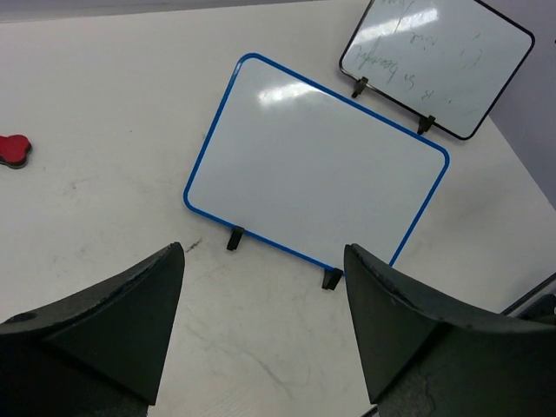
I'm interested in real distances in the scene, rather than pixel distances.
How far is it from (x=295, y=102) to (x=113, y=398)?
388mm

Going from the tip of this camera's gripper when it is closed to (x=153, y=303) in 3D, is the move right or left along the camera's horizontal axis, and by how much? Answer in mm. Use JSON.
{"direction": "left", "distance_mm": 36}

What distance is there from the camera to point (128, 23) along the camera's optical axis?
1.806 feet

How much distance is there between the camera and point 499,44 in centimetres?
60.9

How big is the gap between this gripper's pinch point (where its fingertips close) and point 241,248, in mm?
322

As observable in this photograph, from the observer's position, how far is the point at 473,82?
622 millimetres

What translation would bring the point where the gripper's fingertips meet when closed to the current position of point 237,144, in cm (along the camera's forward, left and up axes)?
(28.2, 4.4, 10.2)

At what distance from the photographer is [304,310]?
0.461 metres

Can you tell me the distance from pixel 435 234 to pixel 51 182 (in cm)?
57.9

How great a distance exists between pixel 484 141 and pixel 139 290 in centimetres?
79.1

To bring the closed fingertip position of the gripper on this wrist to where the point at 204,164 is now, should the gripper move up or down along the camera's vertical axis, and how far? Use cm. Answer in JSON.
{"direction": "up", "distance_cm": 7.7}

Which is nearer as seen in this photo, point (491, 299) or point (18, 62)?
point (18, 62)

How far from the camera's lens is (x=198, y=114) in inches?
20.71

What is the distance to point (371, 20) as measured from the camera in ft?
1.960

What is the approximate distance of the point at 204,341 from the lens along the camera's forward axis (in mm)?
410

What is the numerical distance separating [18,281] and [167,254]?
35.3 cm

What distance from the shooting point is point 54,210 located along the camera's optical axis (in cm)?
41.4

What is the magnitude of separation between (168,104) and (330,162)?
10.41 inches

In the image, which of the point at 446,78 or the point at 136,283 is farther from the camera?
the point at 446,78

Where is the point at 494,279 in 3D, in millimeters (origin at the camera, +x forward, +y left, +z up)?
(582, -376, -115)

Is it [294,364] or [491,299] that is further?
[491,299]

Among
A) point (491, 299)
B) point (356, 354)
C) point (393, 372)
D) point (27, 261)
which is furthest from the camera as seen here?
point (491, 299)

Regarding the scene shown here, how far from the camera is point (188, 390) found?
1.268 feet

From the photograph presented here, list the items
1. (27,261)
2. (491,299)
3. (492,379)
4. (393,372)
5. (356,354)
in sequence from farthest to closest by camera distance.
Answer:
(491,299) > (356,354) > (27,261) > (393,372) > (492,379)

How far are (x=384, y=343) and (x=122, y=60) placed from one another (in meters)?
0.570

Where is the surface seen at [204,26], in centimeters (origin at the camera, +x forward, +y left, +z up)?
(59.7, 12.6, 32.7)

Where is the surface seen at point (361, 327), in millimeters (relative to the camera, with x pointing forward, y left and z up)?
(120, -30, -41)
